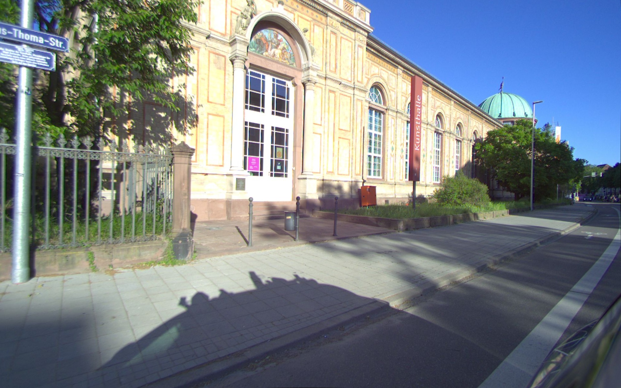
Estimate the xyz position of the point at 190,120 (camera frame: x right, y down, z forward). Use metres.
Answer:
(-3.96, -2.30, 11.01)

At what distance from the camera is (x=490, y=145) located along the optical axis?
32615 millimetres

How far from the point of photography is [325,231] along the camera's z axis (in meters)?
9.38

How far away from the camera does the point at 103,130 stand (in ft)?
30.8

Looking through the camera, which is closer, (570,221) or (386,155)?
(570,221)

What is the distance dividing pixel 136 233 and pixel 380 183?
1649 centimetres

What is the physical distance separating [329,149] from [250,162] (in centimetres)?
428

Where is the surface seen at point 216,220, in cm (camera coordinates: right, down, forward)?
(-307, 100, 1094)

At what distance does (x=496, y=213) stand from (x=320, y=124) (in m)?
11.3

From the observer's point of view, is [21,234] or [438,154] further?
[438,154]

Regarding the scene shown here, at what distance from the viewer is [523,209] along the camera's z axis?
2344 centimetres

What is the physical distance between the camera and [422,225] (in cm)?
1180

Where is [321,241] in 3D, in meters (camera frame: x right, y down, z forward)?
(0.38, 1.24, 8.13)

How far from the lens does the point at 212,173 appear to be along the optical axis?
11.6 metres

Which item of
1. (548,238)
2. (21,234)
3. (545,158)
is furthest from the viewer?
(545,158)

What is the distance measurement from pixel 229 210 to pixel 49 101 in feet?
19.8

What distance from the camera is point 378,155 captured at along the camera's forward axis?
69.9 feet

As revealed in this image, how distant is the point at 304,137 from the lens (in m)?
14.2

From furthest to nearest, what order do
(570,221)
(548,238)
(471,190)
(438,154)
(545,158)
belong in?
1. (545,158)
2. (438,154)
3. (471,190)
4. (570,221)
5. (548,238)

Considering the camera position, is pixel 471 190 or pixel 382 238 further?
pixel 471 190

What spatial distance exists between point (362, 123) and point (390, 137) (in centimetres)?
470

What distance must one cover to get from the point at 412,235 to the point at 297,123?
7.13 m

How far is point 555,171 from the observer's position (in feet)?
95.7
